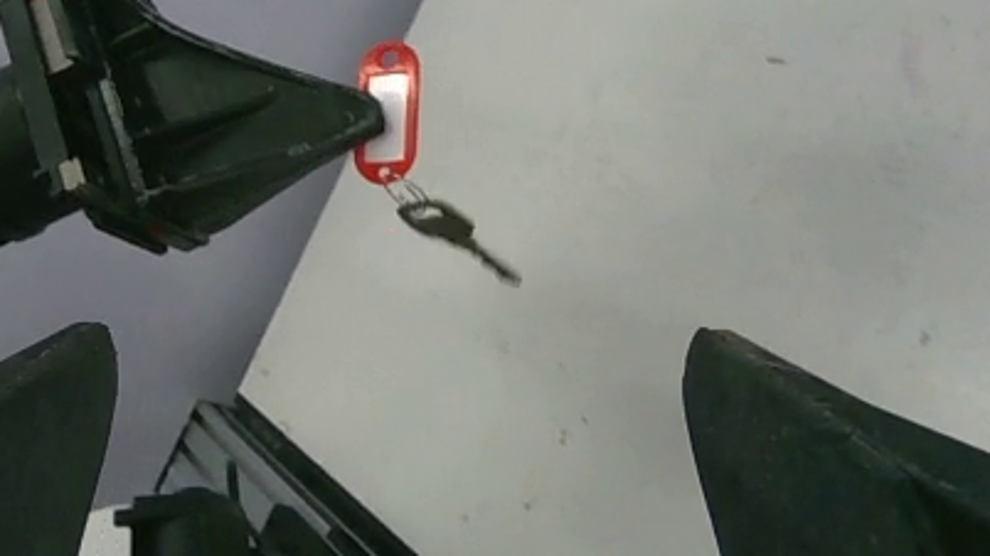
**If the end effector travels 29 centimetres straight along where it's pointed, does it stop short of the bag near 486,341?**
Not in this picture.

